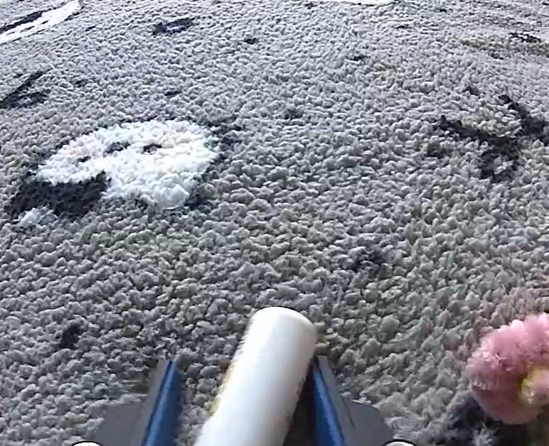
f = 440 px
**Question:** The grey patterned blanket @ column 316, row 89 is less than 10 cm from camera, true?
**Answer:** no

**Question:** The spot at column 481, row 276 is less than 20 cm from camera, true?
**Answer:** yes

**Question:** The spot at column 470, row 155 is less than 10 cm from camera, true?
**Answer:** no

**Question:** The white tube @ column 255, row 410 is less than 6 cm from camera, true?
**Answer:** no

**Question:** The spot at column 304, row 312 is less than 30 cm from camera, true?
**Answer:** yes

**Question:** The spot at column 310, row 47 is less than 44 cm from camera, true?
**Answer:** yes

**Question:** The spot at column 231, row 335: less than 21 cm from camera?
**Answer:** yes

